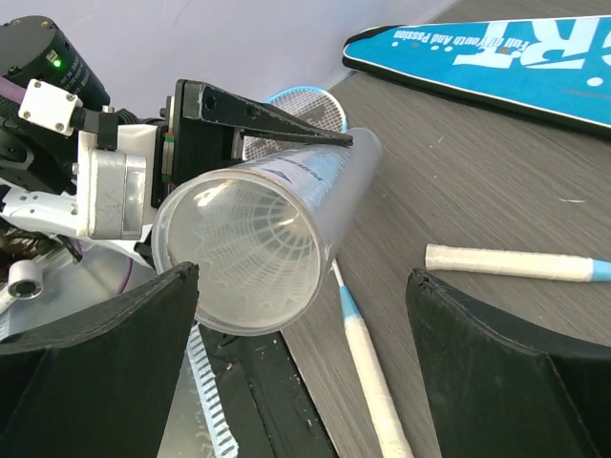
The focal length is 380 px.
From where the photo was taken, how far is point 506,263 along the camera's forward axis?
398 millimetres

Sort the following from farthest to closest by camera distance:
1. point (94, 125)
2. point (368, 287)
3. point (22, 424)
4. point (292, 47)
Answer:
point (292, 47)
point (368, 287)
point (94, 125)
point (22, 424)

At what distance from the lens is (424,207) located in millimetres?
491

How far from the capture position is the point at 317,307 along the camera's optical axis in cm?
47.6

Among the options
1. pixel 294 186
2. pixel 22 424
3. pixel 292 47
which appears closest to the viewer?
pixel 22 424

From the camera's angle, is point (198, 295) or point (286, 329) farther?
point (286, 329)

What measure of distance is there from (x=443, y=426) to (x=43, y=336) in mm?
104

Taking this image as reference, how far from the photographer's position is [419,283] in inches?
5.11

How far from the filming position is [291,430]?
16.16 inches

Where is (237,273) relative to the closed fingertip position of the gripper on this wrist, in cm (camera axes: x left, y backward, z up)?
(2.9, -1.9, -0.2)

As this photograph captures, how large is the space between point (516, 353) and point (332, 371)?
383mm

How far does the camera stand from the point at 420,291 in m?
0.129

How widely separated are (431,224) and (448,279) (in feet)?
0.251

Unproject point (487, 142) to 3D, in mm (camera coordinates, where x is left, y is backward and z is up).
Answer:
(-245, -504, 117)

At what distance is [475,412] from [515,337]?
2.3 cm

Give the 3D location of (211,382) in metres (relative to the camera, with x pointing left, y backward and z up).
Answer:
(0.122, -0.476, -0.196)

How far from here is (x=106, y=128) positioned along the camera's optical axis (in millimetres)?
170

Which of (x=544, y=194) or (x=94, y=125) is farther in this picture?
(x=544, y=194)

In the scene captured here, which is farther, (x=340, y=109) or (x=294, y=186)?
(x=340, y=109)

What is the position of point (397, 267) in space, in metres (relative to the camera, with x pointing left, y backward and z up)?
(-0.112, -0.462, -0.048)

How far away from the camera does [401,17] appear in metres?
0.742

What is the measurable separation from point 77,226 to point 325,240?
12.0 centimetres

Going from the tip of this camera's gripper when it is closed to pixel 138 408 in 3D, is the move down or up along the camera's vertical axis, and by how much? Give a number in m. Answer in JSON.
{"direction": "down", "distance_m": 0.029}

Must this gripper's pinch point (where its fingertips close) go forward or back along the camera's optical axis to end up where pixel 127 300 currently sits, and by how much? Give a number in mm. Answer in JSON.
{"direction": "back", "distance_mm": 48}

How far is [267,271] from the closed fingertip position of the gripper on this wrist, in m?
0.026

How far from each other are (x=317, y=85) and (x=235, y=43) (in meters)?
0.176

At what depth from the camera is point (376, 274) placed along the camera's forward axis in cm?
46.8
